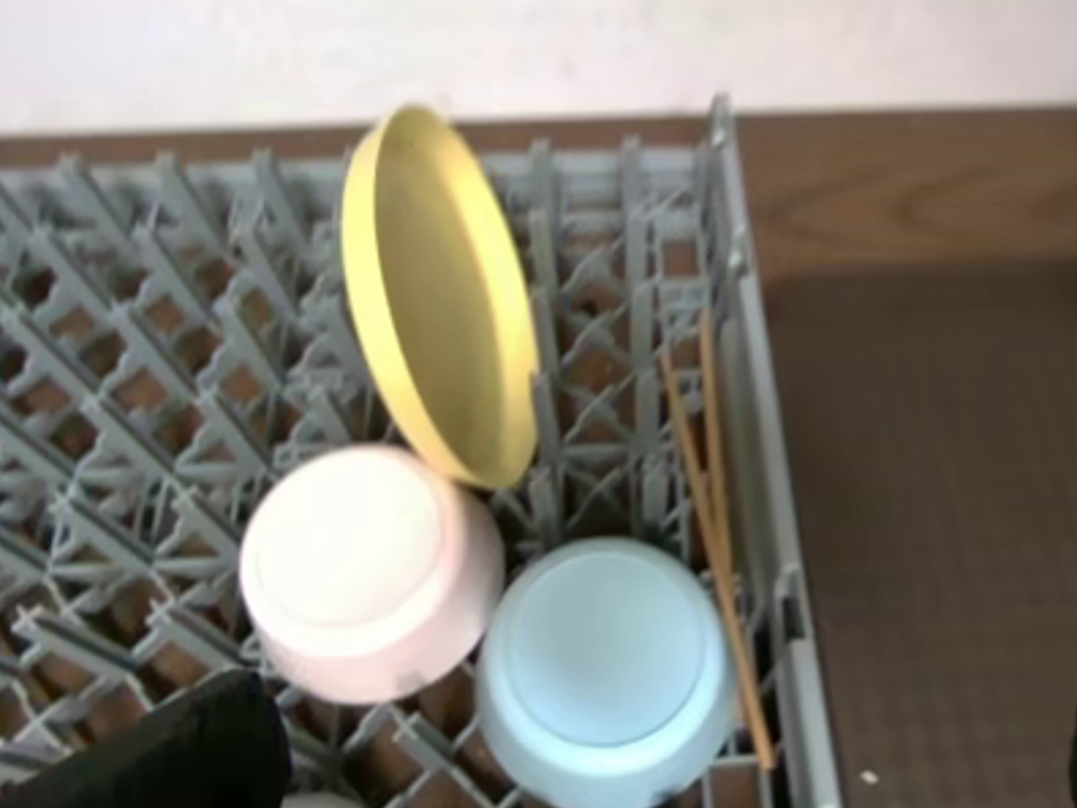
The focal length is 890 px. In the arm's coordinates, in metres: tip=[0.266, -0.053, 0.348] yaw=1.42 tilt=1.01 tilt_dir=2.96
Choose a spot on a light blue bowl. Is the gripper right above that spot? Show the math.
Light blue bowl: pixel (607, 705)
Where the gripper would land: below the image
Error right in the image ≈ -0.009 m
Error up in the image ≈ 0.061 m
Image right, in the arm's axes = (cos(yaw), sin(yaw)) = (cos(1.42), sin(1.42)) = (0.150, 0.989)
Image up, in the arm's axes = (-sin(yaw), cos(yaw)) = (-0.989, 0.150)
Move = error right * image right + error up * image up = -0.009 * (0.150, 0.989) + 0.061 * (-0.989, 0.150) = (-0.062, 0.000) m
Target = tip + move = (0.266, -0.053) + (-0.062, 0.000) = (0.204, -0.053) m
Distance to move = sqrt((-0.062)^2 + 0.000^2) = 0.062 m
Lined up (within 0.02 m)? 0.062 >= 0.02, so no
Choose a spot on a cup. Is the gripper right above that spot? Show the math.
Cup: pixel (371, 545)
Where the gripper would land: below the image
Error right in the image ≈ -0.113 m
Error up in the image ≈ 0.127 m
Image right, in the arm's axes = (cos(yaw), sin(yaw)) = (cos(1.42), sin(1.42)) = (0.150, 0.989)
Image up, in the arm's axes = (-sin(yaw), cos(yaw)) = (-0.989, 0.150)
Move = error right * image right + error up * image up = -0.113 * (0.150, 0.989) + 0.127 * (-0.989, 0.150) = (-0.143, -0.093) m
Target = tip + move = (0.266, -0.053) + (-0.143, -0.093) = (0.123, -0.146) m
Distance to move = sqrt((-0.143)^2 + (-0.093)^2) = 0.171 m
Lined up (within 0.02 m)? 0.171 >= 0.02, so no
